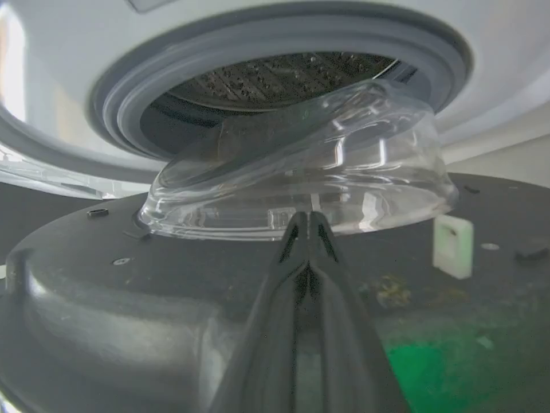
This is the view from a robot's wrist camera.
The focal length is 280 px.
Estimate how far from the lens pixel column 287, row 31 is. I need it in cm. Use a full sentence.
Pixel column 287, row 31 is at a depth of 13.4 centimetres.
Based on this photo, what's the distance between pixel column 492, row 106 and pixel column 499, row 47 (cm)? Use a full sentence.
The real-world distance between pixel column 492, row 106 and pixel column 499, row 47 is approximately 11.7 centimetres.
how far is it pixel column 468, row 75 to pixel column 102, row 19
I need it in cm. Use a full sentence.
Between pixel column 468, row 75 and pixel column 102, row 19, the distance is 22.8 centimetres.
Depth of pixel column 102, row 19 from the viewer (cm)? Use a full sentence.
The image puts pixel column 102, row 19 at a depth of 11.6 centimetres.
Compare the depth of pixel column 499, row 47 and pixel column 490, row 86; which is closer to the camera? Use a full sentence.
Of pixel column 499, row 47 and pixel column 490, row 86, nearest the camera position is pixel column 499, row 47.
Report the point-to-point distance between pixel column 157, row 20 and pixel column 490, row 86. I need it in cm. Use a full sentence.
As the crow flies, pixel column 157, row 20 to pixel column 490, row 86 is 24.6 centimetres.
